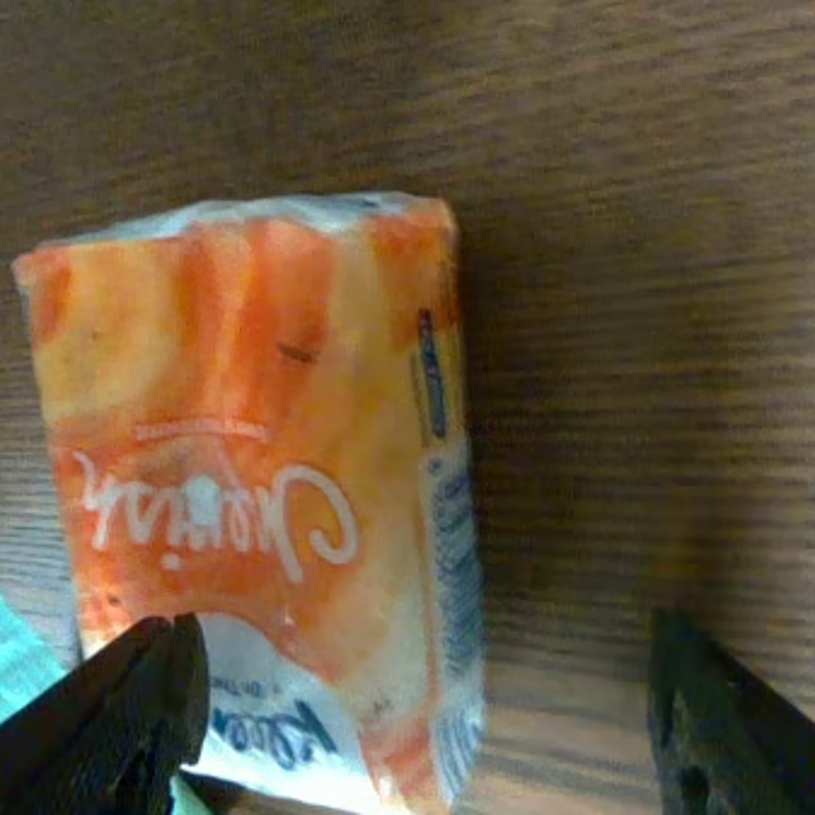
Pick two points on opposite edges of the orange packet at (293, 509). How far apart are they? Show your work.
Real span ≈ 5.3 cm
Edges: (67, 525), (470, 497)
Apparent span = sqrt((470 - 67)^2 + (525 - 497)^2) = 404 px
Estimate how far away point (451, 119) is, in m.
0.100
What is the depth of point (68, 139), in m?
0.131
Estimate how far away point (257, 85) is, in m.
0.112
